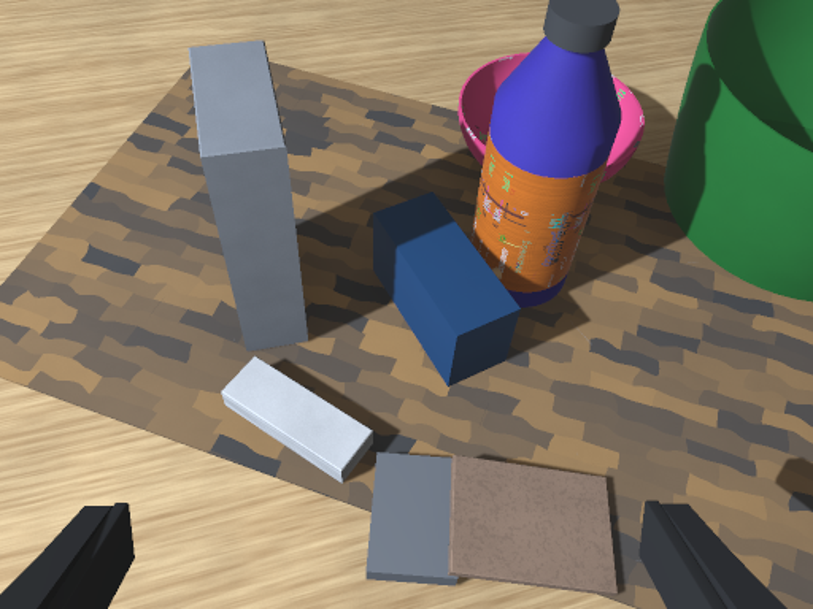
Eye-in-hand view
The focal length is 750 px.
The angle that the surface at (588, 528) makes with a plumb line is 81°.
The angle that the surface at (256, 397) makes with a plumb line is 90°.
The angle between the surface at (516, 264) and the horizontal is 90°.
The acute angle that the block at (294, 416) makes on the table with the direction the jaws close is 34°.
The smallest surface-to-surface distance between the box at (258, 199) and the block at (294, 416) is 1.3 cm.
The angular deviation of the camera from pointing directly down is 36°.
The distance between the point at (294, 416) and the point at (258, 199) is 11.5 cm.
